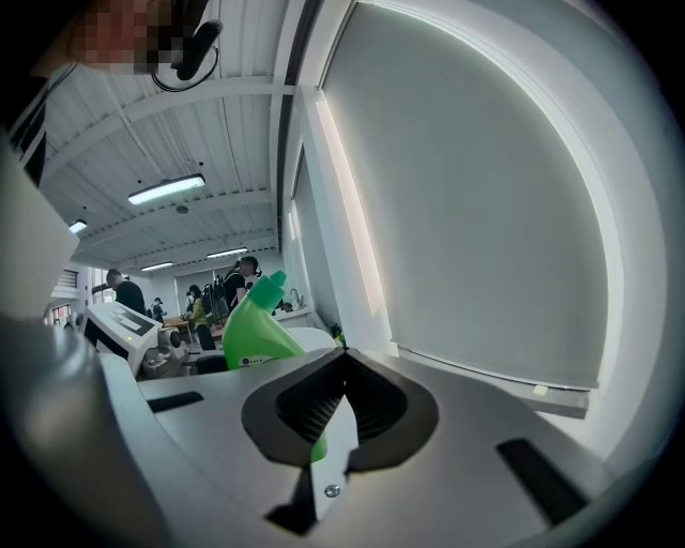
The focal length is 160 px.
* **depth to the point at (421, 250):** 19.7 in.
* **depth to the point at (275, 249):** 138.5 in.
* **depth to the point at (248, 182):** 83.8 in.
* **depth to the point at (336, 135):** 31.9 in.
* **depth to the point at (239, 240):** 129.7 in.
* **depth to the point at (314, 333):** 45.3 in.
